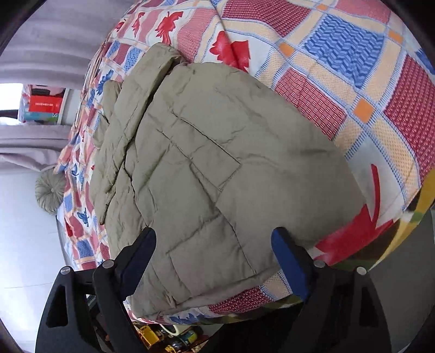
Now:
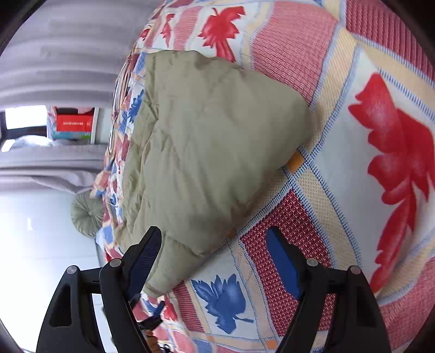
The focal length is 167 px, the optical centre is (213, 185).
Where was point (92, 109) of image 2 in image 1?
[63, 90]
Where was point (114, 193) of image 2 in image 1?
[76, 162]
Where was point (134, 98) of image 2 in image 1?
[103, 76]
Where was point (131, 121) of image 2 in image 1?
[98, 93]
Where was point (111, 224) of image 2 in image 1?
[71, 193]
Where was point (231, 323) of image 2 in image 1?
hidden
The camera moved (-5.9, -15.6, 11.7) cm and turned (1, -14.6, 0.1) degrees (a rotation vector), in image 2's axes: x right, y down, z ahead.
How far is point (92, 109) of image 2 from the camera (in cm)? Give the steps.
Match in image 1: (63, 90)
Lens distortion: too large to triangulate
Depth by eye ~ 95.0 cm
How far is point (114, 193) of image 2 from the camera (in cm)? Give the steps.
Match in image 1: (76, 162)
Lens distortion: too large to triangulate
Depth by eye ~ 76.5 cm
